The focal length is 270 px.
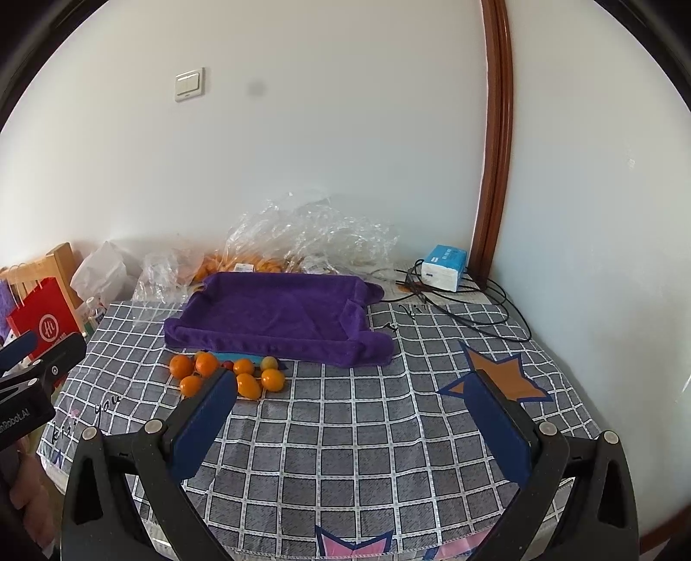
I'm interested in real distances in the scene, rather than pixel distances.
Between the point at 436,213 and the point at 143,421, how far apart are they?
0.784 meters

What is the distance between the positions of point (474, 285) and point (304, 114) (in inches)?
23.68

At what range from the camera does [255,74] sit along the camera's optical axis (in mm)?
446

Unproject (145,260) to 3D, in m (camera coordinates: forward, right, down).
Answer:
(0.531, -0.529, -0.089)

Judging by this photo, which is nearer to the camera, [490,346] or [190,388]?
[190,388]

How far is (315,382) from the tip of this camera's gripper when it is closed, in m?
0.260

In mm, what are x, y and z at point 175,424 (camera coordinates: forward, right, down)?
(64, -56, 42)

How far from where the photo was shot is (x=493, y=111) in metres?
0.493

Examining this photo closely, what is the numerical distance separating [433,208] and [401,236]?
0.119 metres

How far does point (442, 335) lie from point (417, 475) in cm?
26.7

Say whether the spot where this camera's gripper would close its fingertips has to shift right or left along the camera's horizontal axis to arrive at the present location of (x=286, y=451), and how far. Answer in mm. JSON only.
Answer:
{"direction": "left", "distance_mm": 78}

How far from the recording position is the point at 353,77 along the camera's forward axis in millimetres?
477

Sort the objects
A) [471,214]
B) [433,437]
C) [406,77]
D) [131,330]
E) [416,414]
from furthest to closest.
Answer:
[471,214], [406,77], [131,330], [416,414], [433,437]

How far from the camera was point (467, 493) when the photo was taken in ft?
0.718

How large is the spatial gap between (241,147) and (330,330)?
493 millimetres

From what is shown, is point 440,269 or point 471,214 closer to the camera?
point 440,269

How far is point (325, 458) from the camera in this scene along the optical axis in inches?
10.49

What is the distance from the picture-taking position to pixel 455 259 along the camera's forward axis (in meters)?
0.605

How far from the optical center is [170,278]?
0.516 m

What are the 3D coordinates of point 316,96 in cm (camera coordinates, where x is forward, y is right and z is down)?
(49.8, -8.0, -46.7)

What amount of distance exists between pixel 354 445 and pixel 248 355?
0.747 feet

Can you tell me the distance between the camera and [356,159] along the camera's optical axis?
592 mm

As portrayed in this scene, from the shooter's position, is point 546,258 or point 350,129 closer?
point 546,258

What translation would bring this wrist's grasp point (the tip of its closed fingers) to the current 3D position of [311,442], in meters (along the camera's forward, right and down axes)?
(0.154, -0.048, 0.142)

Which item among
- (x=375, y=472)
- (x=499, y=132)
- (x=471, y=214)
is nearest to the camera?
(x=375, y=472)

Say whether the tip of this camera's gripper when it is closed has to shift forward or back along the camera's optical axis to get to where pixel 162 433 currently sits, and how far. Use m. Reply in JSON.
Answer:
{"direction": "back", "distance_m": 0.070}

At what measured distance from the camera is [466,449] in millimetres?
269
